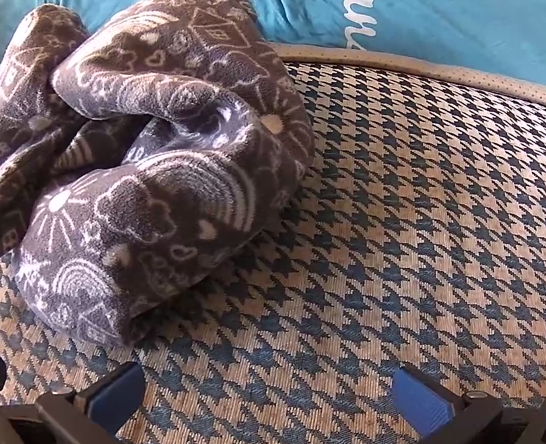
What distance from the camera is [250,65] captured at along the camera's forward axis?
0.814ft

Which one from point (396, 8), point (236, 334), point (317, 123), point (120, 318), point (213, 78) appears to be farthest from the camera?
point (396, 8)

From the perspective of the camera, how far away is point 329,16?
42.3 centimetres

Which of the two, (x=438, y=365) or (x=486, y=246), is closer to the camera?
(x=438, y=365)

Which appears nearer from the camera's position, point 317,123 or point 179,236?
point 179,236

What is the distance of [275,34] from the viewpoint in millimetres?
439

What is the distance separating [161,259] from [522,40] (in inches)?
19.69

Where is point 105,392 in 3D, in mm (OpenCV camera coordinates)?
(-48, 48, 96)

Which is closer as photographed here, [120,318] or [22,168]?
[120,318]

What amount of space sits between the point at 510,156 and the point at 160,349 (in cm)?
34.3

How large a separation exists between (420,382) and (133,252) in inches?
5.95

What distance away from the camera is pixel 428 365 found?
200mm

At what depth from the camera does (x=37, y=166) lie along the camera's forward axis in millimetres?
239

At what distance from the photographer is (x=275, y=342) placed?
215mm

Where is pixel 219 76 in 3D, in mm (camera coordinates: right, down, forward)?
(-35, -99, 249)

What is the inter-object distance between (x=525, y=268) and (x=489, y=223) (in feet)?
0.15

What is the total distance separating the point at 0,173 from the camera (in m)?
0.22

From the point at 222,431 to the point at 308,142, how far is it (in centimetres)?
18.4

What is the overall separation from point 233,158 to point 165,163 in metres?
0.04

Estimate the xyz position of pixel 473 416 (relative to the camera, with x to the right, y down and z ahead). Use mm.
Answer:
(46, 42, 71)

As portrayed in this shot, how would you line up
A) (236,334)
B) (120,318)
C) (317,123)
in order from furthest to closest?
(317,123)
(236,334)
(120,318)

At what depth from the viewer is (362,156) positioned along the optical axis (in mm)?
314

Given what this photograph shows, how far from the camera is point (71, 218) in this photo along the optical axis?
0.639 ft
